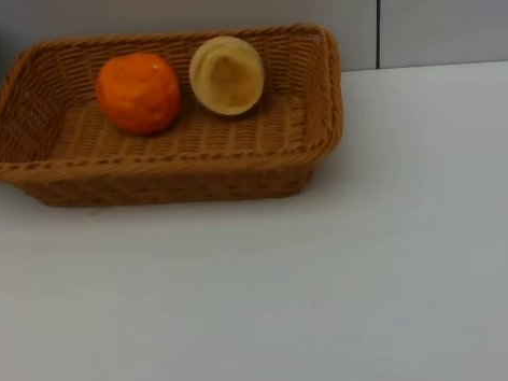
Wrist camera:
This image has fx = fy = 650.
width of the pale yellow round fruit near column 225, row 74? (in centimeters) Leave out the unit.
6
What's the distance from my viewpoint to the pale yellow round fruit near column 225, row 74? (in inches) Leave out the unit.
22
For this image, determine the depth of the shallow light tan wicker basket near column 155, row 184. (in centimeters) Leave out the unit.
52
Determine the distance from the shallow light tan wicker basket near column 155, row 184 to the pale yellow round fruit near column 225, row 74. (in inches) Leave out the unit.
5
